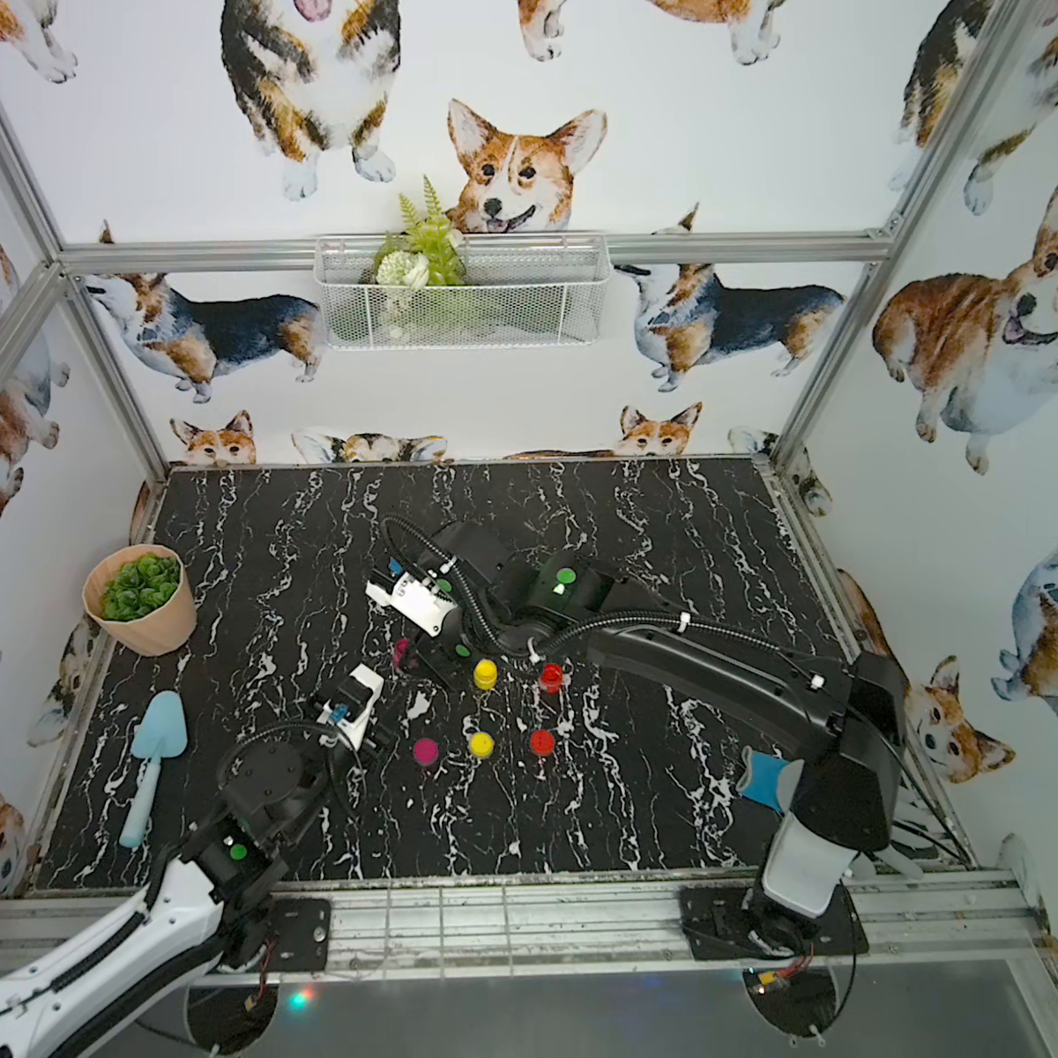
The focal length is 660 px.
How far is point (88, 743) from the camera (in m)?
0.91
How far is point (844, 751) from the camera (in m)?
0.43
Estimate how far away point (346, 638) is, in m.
1.01
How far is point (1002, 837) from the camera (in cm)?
80.5
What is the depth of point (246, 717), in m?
0.93
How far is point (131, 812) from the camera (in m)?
0.82
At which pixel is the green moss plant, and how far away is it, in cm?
(144, 583), 92.7 cm
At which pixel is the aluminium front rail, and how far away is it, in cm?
(635, 937), 75.6 cm
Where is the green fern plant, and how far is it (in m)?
(427, 251), 0.839 m
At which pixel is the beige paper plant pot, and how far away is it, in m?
(153, 632), 0.905 m
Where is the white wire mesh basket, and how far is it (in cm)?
(550, 287), 86.3 cm
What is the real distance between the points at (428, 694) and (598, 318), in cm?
60.0
